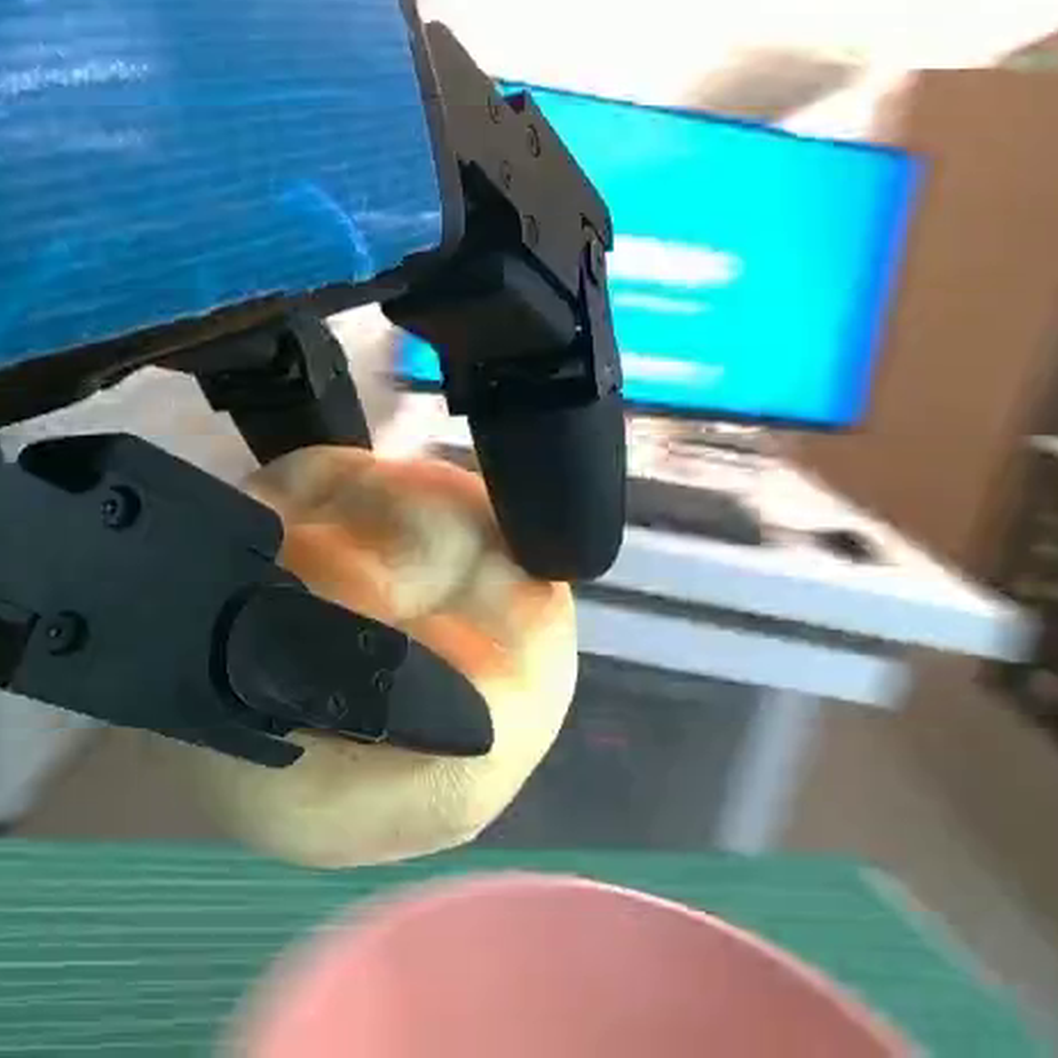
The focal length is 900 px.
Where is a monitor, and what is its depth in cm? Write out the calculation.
Location: (759, 234)
Edge pixels: (678, 412), (724, 120)
Size in the image = sqrt((724 - 678)^2 + (412 - 120)^2) = 296 px
Physical size ≈ 32.5 cm
Distance = focal length * physical size / size in the image = 900 * 32.5 / 296 = 98.8 cm
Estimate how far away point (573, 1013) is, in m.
0.29
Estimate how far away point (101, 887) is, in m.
0.38
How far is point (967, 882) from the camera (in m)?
1.74
